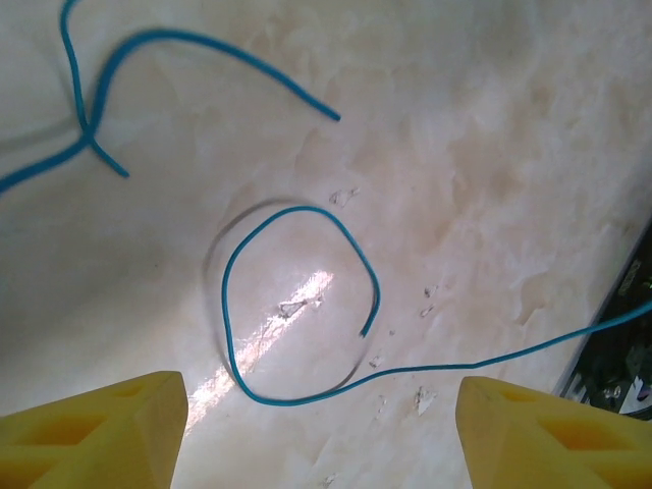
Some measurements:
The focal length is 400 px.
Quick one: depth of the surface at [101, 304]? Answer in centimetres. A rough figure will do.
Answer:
around 12 centimetres
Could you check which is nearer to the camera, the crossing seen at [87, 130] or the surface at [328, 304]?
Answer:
the crossing seen at [87, 130]
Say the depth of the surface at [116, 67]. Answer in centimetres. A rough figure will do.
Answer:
around 12 centimetres
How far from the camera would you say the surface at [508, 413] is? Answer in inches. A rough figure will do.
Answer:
around 3 inches
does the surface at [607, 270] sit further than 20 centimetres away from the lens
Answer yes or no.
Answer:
yes
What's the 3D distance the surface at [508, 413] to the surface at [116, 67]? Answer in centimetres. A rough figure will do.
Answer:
around 14 centimetres
